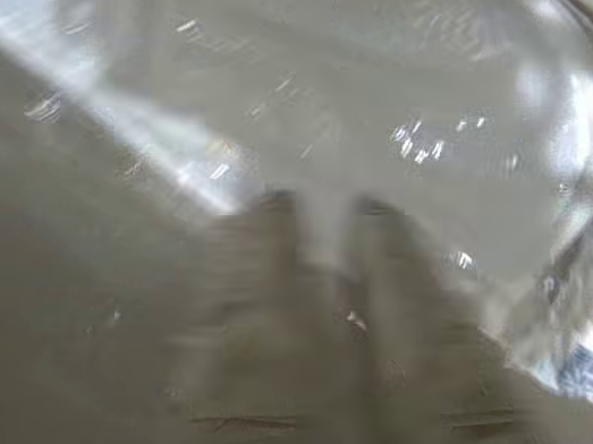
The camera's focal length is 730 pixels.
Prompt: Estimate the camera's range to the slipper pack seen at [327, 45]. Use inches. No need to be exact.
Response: Relative to the camera, the slipper pack seen at [327, 45] sits at a depth of 9 in.

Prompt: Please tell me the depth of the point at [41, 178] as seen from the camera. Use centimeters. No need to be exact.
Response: From where the picture was taken, the point at [41, 178] is about 25 cm away.

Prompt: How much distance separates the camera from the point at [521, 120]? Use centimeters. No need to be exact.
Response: The distance between the lens and the point at [521, 120] is 22 cm.

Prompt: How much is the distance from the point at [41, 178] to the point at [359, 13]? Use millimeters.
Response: Straight-line distance, the point at [41, 178] to the point at [359, 13]: 121 mm.

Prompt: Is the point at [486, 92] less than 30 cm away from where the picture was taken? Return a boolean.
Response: True

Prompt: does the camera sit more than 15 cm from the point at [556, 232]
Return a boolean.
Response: True

